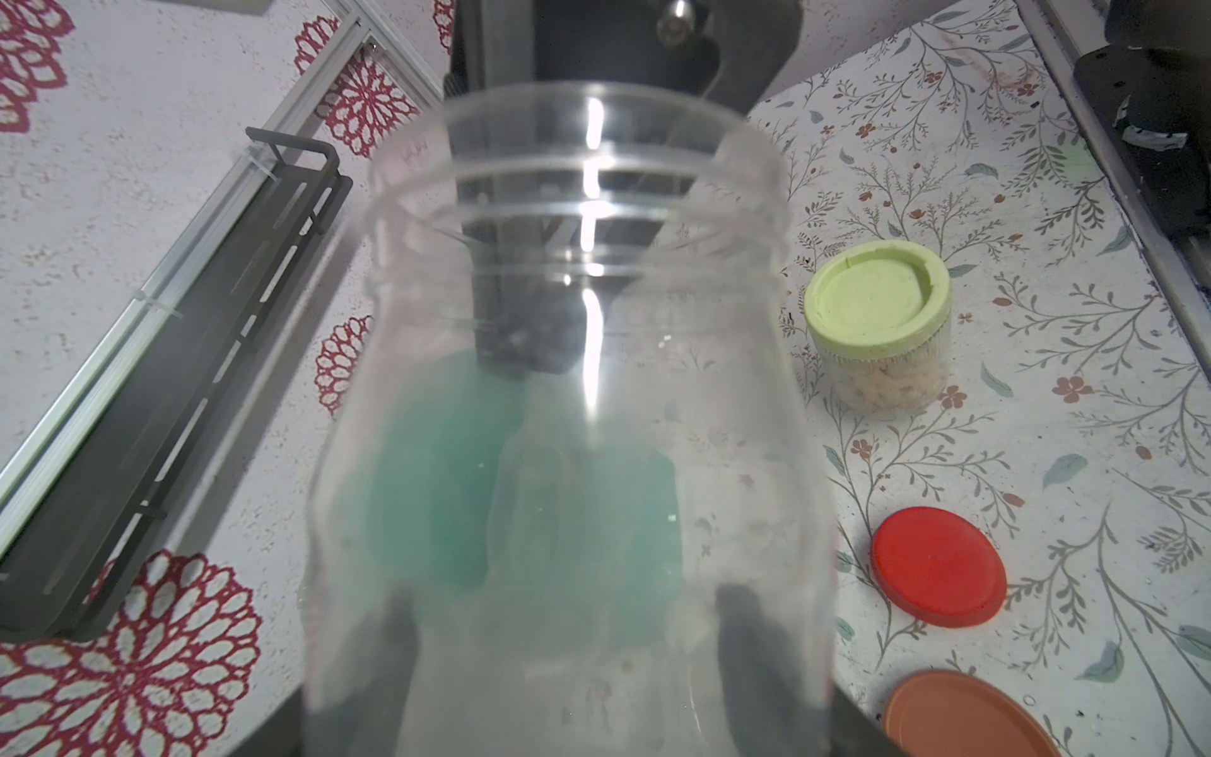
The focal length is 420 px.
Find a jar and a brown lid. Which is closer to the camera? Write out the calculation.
Jar: at (877, 301), depth: about 28.9 cm
Brown lid: at (948, 716), depth: about 26.1 cm
Depths: 26.1 < 28.9
Closer: brown lid
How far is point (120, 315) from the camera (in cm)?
41.9
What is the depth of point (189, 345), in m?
0.422
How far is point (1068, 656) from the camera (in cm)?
25.3
